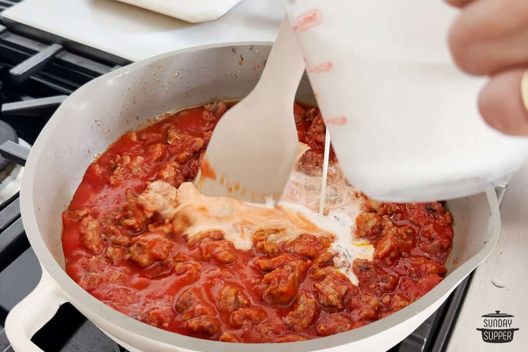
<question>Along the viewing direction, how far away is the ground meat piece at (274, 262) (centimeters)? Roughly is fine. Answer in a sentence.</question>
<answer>The range from the camera to the ground meat piece at (274, 262) is 44 cm.</answer>
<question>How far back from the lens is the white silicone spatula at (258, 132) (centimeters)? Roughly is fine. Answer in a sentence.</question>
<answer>In camera coordinates, the white silicone spatula at (258, 132) has a depth of 47 cm.</answer>
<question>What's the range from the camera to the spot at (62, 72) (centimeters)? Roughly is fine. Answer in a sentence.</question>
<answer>Relative to the camera, the spot at (62, 72) sits at a depth of 57 cm.</answer>
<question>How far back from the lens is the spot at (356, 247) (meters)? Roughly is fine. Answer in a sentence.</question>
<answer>From the lens, the spot at (356, 247) is about 0.45 m away.</answer>
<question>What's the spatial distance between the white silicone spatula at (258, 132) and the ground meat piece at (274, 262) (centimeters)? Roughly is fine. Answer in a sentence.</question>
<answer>The distance of the white silicone spatula at (258, 132) from the ground meat piece at (274, 262) is about 9 cm.</answer>
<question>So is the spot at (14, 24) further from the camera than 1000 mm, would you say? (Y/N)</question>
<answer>N</answer>
